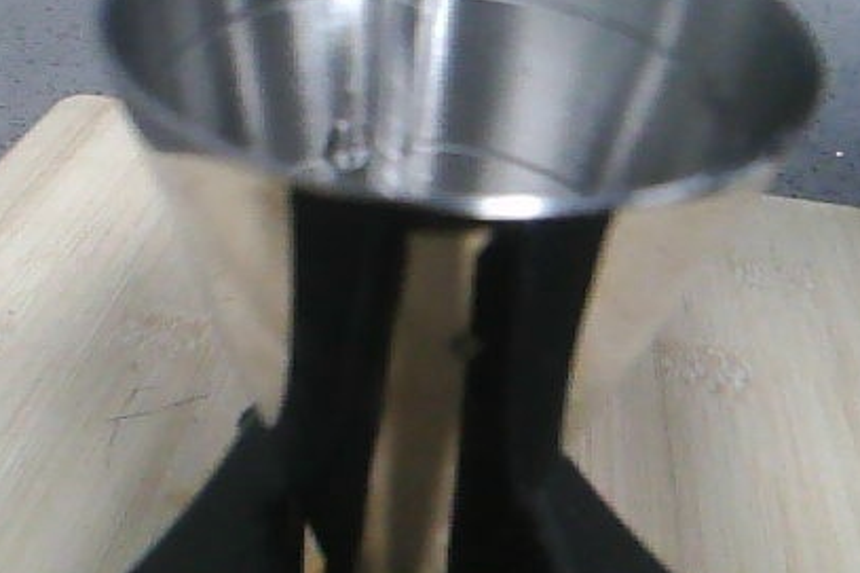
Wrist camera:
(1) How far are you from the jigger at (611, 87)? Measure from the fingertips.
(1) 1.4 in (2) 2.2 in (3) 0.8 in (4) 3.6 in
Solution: (2) 2.2 in
